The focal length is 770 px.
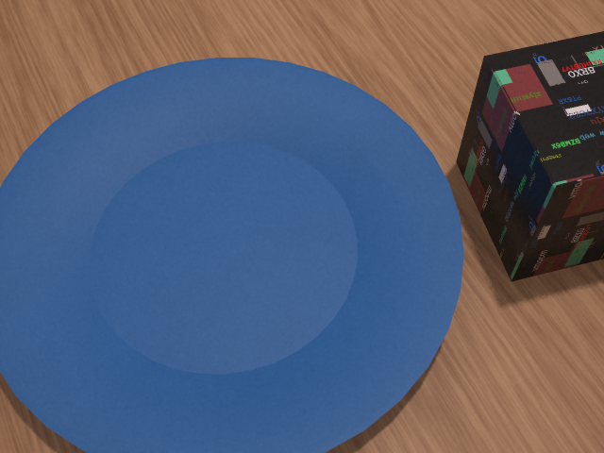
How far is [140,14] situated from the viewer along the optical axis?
0.441 metres

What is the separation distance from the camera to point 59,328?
0.326 m

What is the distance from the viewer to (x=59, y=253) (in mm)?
348

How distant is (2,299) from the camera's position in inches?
12.96

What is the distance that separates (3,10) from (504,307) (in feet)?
1.060

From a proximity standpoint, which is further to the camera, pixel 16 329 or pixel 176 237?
pixel 176 237

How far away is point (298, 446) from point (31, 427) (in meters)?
0.111

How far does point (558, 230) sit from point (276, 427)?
0.454ft

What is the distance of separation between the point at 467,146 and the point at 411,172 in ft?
0.094

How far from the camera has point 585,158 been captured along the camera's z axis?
291mm

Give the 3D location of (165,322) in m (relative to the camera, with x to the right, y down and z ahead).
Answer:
(-0.059, 0.041, 0.335)

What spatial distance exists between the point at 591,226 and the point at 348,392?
121 millimetres

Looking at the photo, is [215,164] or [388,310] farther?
[215,164]

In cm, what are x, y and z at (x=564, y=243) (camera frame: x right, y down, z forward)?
(11.2, 0.7, 32.8)

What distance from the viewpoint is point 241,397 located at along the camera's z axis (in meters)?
0.311

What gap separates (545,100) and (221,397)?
0.176m

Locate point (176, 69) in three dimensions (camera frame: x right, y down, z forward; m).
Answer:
(-0.065, -0.081, 0.397)

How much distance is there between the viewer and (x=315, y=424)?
0.983 feet

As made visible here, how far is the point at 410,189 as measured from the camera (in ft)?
1.179

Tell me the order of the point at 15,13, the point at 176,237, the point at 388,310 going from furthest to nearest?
the point at 15,13
the point at 176,237
the point at 388,310

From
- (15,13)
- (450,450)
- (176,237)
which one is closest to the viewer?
(450,450)

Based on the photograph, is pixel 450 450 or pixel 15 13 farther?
pixel 15 13

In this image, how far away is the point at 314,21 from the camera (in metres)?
0.437
